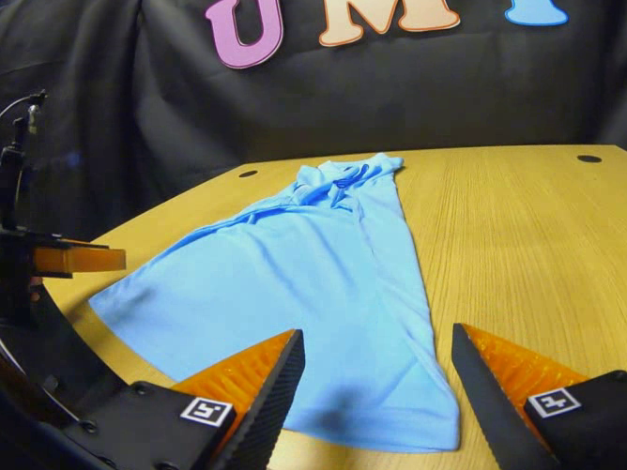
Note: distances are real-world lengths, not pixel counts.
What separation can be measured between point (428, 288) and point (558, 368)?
167mm

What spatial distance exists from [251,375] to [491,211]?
1.146 feet

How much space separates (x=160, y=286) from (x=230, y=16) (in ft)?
2.805

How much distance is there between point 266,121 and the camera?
801 mm

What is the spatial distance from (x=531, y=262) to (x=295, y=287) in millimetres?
231

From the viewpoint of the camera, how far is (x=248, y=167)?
85.4 cm

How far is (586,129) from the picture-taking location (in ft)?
1.529

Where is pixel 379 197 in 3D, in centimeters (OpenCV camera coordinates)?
(9.8, -6.3, 43.4)

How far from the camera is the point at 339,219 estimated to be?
1.339ft

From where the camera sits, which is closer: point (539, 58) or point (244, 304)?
point (244, 304)

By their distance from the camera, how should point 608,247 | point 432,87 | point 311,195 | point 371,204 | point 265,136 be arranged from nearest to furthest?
point 608,247, point 371,204, point 311,195, point 432,87, point 265,136

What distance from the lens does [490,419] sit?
0.074 m

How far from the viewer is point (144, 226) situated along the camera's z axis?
1.880 ft

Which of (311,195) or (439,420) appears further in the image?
(311,195)

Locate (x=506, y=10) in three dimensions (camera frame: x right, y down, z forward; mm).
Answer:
(424, -602, 400)

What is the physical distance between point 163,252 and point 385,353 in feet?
1.192

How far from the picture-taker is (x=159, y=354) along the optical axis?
0.781ft

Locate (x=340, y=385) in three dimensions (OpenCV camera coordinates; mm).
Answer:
(12, 117, 182)

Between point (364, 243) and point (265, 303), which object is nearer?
point (265, 303)

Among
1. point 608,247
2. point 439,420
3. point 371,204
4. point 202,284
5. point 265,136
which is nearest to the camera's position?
point 439,420

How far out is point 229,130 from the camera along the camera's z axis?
0.857 meters

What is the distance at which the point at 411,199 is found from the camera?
1.381 feet

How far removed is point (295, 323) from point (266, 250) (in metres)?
0.144
